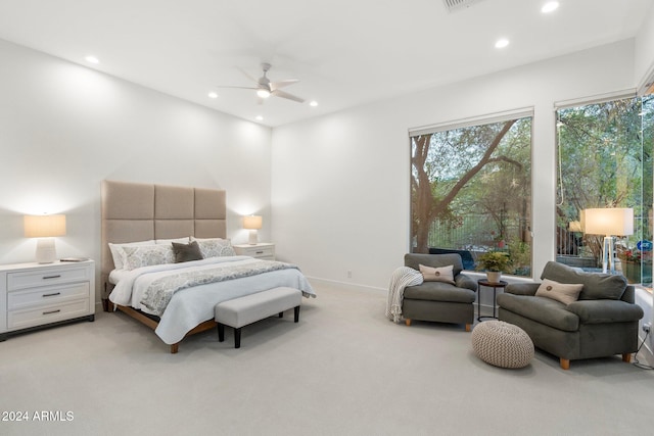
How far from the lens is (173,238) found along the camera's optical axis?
4922 millimetres

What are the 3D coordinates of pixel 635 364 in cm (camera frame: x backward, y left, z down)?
(-274, -273, 130)

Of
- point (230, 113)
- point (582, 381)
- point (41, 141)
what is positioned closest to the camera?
point (582, 381)

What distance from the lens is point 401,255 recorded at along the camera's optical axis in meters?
4.90

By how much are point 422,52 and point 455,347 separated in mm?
3324

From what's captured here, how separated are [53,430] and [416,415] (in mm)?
2273

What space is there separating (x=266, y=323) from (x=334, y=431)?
2.00 meters

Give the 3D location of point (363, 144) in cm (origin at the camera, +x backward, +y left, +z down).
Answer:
(-536, -63, -128)

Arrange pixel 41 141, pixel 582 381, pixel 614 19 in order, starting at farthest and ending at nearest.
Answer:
pixel 41 141 → pixel 614 19 → pixel 582 381

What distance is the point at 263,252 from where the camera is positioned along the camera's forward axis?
5.96m

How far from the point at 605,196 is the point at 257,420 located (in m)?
4.24

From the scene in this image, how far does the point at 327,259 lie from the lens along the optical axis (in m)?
5.79

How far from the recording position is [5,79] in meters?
3.50

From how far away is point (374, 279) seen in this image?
5172mm

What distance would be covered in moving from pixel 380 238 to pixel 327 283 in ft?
4.57

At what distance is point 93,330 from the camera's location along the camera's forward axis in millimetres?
3490

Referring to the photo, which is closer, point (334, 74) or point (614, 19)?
point (614, 19)

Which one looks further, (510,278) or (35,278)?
(510,278)

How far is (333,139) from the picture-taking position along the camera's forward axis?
5727 millimetres

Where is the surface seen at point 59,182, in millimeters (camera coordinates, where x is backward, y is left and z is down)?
(-3912, 3381, -453)

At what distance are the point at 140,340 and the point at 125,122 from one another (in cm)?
312

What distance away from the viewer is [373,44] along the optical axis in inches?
138

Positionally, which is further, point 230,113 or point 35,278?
point 230,113
